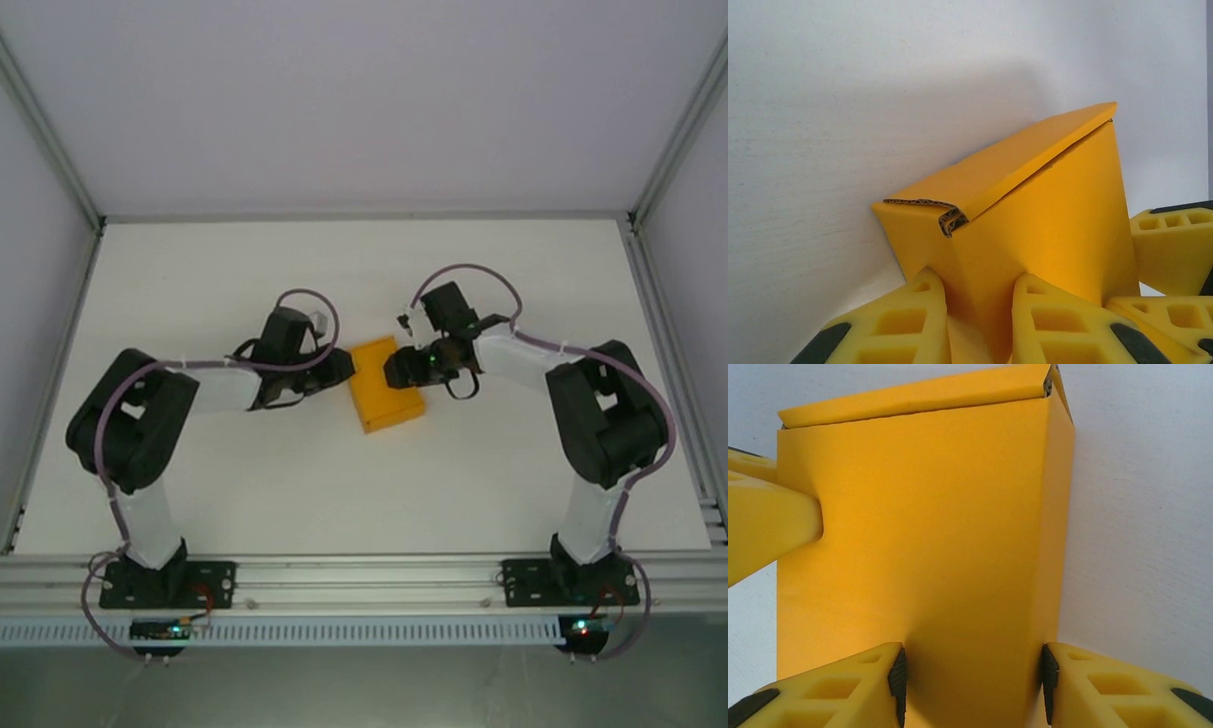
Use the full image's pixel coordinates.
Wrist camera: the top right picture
The left-right offset of the paper box near (1031,205) with respect to the end effector is 0.02 m right.
